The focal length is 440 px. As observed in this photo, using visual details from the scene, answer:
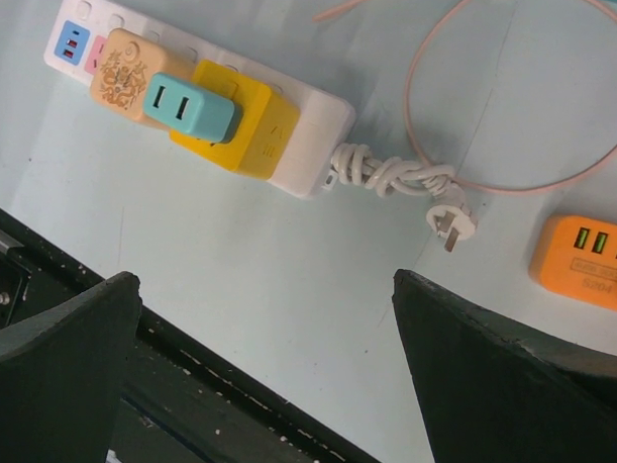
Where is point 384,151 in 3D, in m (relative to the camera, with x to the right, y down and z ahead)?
(0.056, -0.061, 0.336)

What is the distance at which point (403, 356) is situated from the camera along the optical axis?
33.4 cm

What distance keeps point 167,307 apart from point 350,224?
0.187 meters

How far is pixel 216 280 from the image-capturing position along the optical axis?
37.7 cm

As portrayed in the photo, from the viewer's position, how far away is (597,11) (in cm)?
29.7

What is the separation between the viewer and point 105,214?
16.20 inches

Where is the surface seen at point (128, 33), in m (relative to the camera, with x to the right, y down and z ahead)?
(-0.128, -0.141, 0.296)

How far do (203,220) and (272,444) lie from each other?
7.83 inches

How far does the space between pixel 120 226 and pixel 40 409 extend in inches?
13.96

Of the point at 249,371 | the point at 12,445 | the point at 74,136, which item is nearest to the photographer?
the point at 12,445

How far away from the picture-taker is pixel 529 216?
1.015ft

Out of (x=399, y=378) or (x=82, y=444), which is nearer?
(x=82, y=444)

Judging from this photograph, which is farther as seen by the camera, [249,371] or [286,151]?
[249,371]

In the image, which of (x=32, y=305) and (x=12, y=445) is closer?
(x=12, y=445)

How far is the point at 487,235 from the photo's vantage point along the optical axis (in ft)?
1.039

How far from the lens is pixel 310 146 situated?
0.323 m

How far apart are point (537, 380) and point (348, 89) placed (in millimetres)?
300

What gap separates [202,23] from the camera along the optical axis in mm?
378

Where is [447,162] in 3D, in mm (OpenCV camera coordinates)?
(99, -50, 324)

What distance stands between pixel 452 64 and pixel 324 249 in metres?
0.165

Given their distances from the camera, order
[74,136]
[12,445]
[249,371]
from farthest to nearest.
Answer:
[74,136] → [249,371] → [12,445]

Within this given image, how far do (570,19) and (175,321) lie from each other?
38.0 centimetres

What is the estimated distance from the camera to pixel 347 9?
34.1 centimetres
